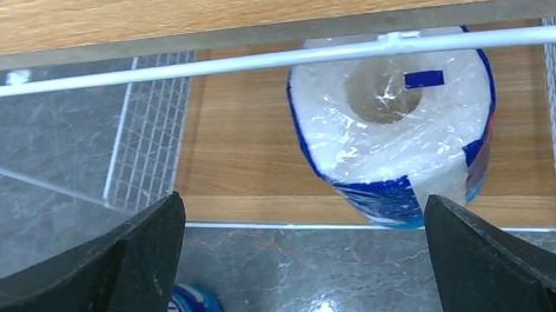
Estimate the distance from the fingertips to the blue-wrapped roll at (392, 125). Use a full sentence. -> The distance from the fingertips to the blue-wrapped roll at (392, 125) is 9.0 cm.
